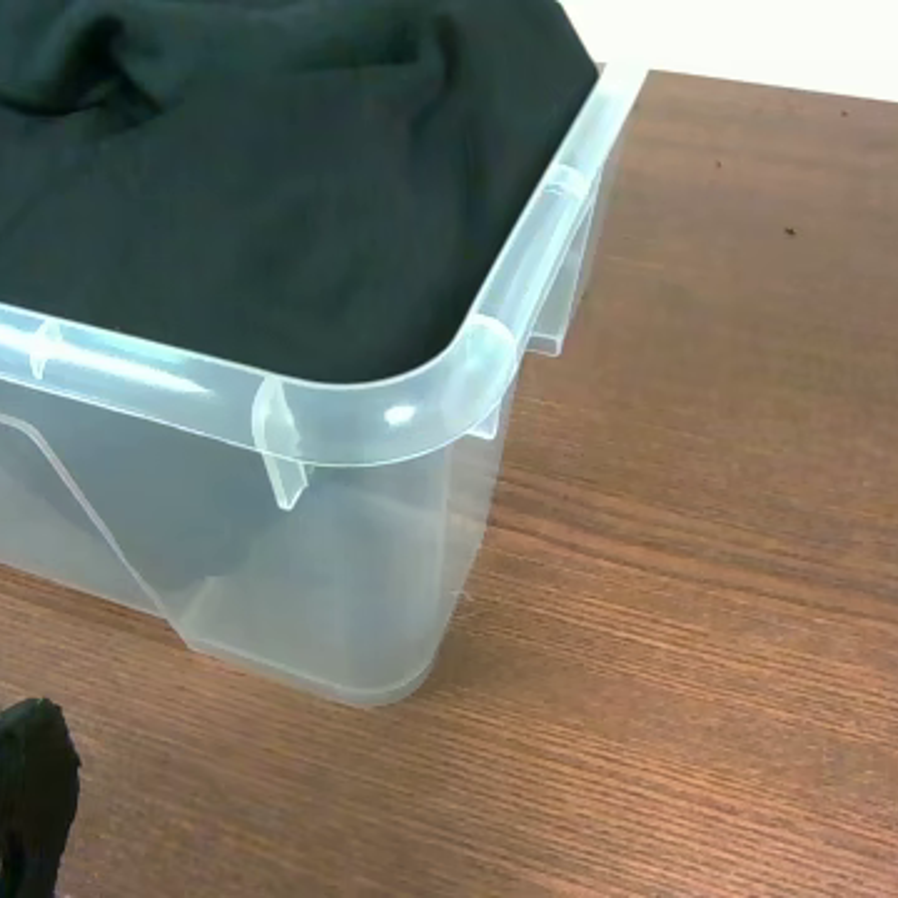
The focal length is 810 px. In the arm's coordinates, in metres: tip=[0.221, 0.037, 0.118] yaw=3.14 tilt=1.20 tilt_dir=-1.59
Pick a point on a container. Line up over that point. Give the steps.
Container: pixel (250, 500)
Spot straight below the gripper: below the image
Gap right in the image ≈ -0.041 m
Gap up in the image ≈ 0.067 m
Image right, in the arm's axes = (cos(yaw), sin(yaw)) = (cos(3.14), sin(3.14)) = (-1.000, 0.002)
Image up, in the arm's axes = (-sin(yaw), cos(yaw)) = (-0.002, -1.000)
Move = gap right × image right + gap up × image up = -0.041 × (-1.000, 0.002) + 0.067 × (-0.002, -1.000) = (0.041, -0.067) m
Target = tip + move = (0.221, 0.037) + (0.041, -0.067) = (0.262, -0.030) m
Length of the move = √(0.041² + (-0.067)²) = 0.079 m
Lined up already (within 0.02 m)? 0.079 ≥ 0.02, so no
